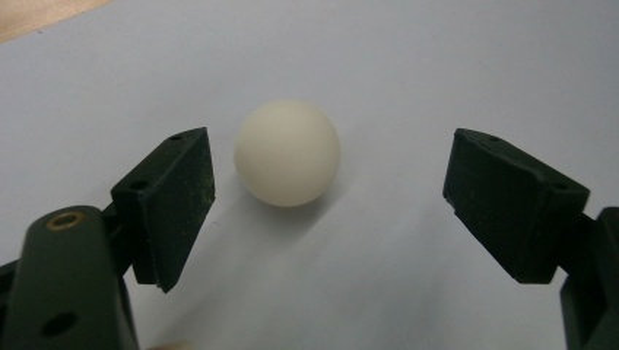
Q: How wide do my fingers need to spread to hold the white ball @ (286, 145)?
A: around 3.7 centimetres
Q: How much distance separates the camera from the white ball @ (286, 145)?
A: around 10.5 centimetres
